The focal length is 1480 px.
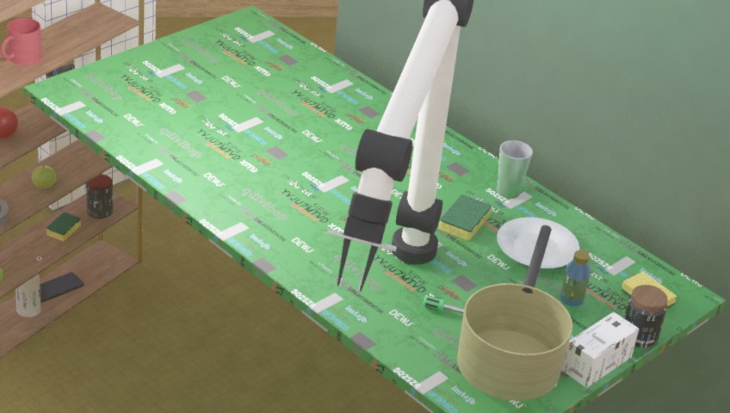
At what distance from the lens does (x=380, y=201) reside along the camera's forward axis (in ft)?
7.88

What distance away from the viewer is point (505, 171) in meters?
3.16

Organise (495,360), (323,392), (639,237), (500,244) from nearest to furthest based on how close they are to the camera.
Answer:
(495,360) < (500,244) < (639,237) < (323,392)

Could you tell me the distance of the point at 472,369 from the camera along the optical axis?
8.842ft

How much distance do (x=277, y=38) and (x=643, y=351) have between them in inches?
51.95

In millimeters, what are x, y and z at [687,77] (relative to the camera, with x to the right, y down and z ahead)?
(715, -285, 3272)

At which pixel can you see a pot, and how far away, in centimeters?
(515, 331), 284.1 centimeters

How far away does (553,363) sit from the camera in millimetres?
2664

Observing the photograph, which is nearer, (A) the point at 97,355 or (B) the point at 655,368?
(B) the point at 655,368

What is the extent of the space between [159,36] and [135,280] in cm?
142.5

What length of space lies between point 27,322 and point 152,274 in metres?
0.41

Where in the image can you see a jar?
(646, 313)

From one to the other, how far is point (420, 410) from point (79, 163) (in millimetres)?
1154

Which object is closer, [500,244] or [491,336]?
[491,336]

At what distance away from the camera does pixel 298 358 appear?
4.11 metres

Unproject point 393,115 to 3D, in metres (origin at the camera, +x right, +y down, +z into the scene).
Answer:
(0.048, -0.151, 2.448)

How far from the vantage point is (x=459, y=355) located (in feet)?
8.99

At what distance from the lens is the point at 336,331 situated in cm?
281.3

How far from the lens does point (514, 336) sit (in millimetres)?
2828
